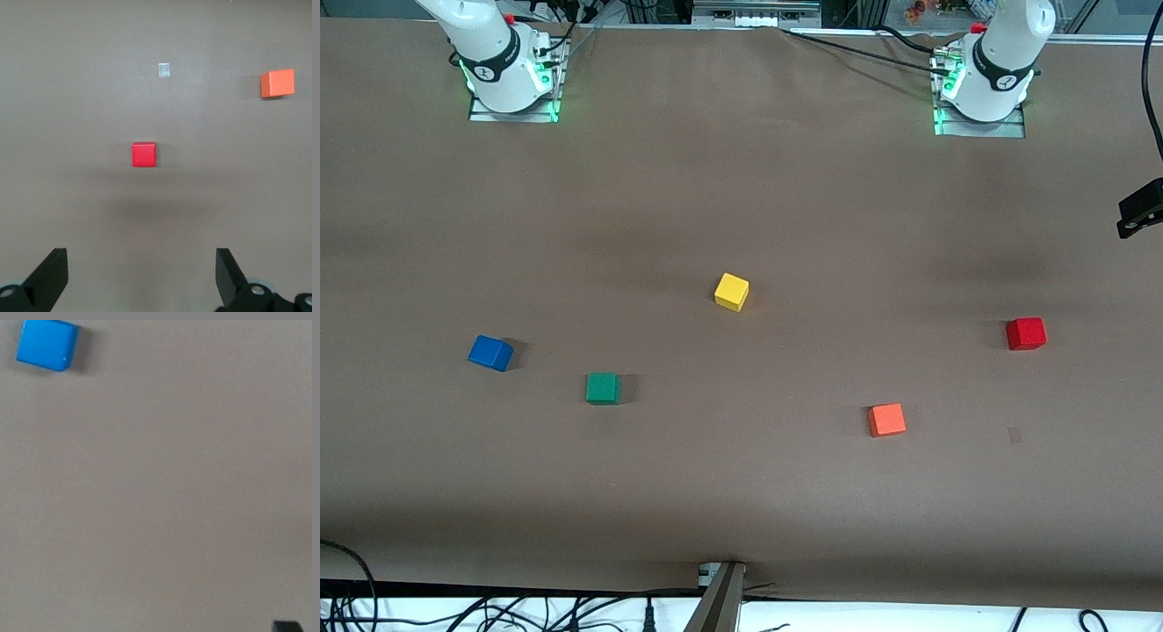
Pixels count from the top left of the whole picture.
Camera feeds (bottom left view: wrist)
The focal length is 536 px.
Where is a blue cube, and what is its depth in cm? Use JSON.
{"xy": [49, 341], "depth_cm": 53.5}
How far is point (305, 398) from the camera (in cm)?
58.8
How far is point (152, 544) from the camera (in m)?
0.626
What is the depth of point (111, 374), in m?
0.586
